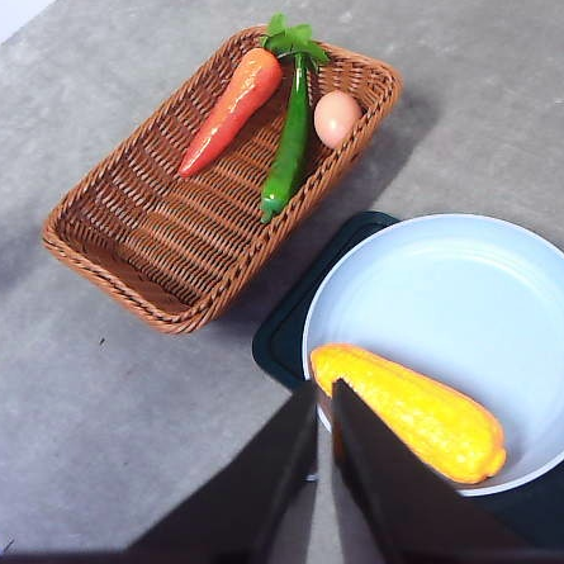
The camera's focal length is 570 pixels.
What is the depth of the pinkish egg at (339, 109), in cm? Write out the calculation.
Actual span: about 4.9 cm
Endpoints: (320, 139), (350, 94)
Span in the image = sqrt((350 - 320)^2 + (139 - 94)^2) = 54 px
Distance = focal length * actual span / span in the image = 570 * 4.9 / 54 = 51.7 cm
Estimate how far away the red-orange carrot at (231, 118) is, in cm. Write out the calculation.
Actual span: about 12.6 cm
Endpoints: (199, 171), (272, 54)
Span in the image = sqrt((272 - 199)^2 + (171 - 54)^2) = 138 px
Distance = focal length * actual span / span in the image = 570 * 12.6 / 138 = 52.0 cm
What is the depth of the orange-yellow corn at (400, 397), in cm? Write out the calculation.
Actual span: about 13.1 cm
Endpoints: (325, 346), (501, 467)
Span in the image = sqrt((501 - 325)^2 + (467 - 346)^2) = 214 px
Distance = focal length * actual span / span in the image = 570 * 13.1 / 214 = 34.9 cm
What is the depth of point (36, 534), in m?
0.403
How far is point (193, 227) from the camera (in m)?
0.508
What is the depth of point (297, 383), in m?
0.416
